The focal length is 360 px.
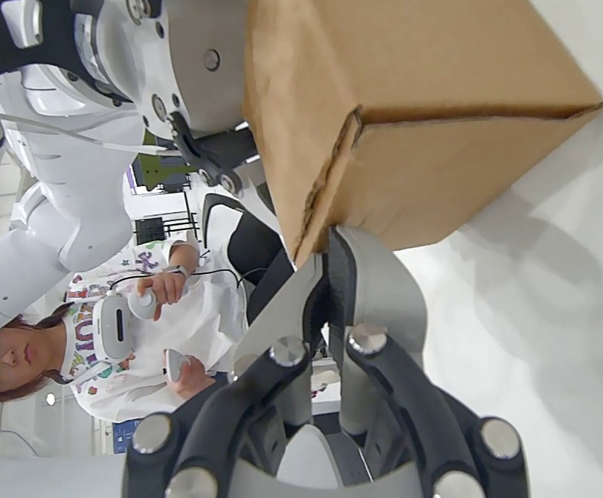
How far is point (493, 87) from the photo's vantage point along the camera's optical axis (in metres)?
0.081

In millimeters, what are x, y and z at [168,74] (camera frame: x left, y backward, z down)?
(51, -138, -67)

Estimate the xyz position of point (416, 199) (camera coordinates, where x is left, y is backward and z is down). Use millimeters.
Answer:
(-37, -114, -17)

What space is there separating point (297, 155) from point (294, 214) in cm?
2.3

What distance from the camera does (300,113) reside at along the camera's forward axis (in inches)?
3.95

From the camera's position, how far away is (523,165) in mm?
110

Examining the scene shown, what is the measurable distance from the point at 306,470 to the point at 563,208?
18.89 inches

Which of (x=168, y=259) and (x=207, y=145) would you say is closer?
(x=207, y=145)

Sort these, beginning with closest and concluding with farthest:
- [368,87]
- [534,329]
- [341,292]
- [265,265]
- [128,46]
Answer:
[368,87] < [341,292] < [534,329] < [128,46] < [265,265]

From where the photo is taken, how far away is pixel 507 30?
9.2 cm

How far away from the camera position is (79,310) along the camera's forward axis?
2.902 ft

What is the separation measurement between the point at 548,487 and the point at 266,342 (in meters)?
0.142

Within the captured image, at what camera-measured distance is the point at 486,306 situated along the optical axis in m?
0.151

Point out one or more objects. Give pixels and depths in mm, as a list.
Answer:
- carton (395, 20): 84 mm

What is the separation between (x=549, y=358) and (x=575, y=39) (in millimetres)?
110

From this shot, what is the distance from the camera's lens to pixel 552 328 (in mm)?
119

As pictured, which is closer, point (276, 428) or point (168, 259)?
point (276, 428)

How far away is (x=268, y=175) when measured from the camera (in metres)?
0.144
